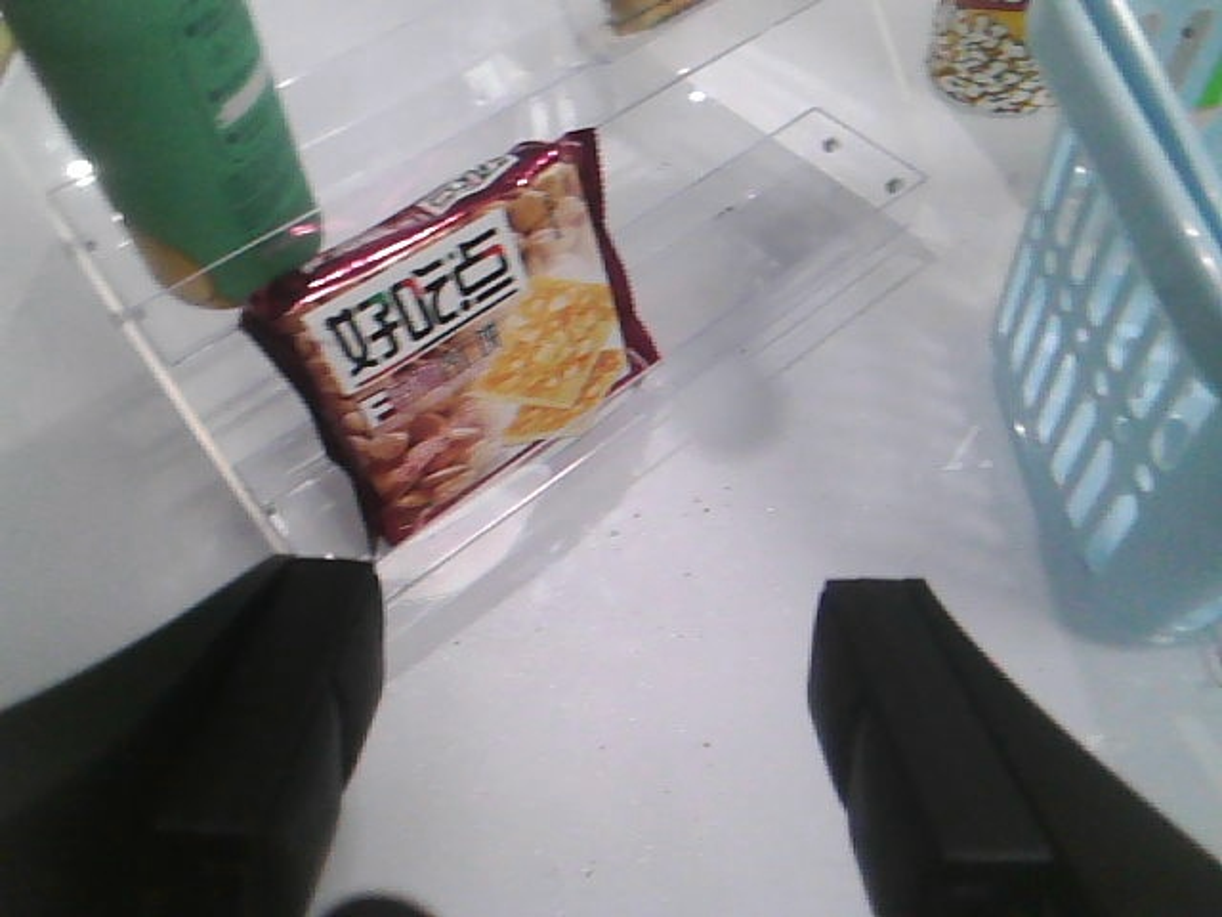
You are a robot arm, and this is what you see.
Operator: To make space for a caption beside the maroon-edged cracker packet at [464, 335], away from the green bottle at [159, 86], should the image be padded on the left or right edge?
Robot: Right
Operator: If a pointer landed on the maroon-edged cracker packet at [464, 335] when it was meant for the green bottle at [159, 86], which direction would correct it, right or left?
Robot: Left
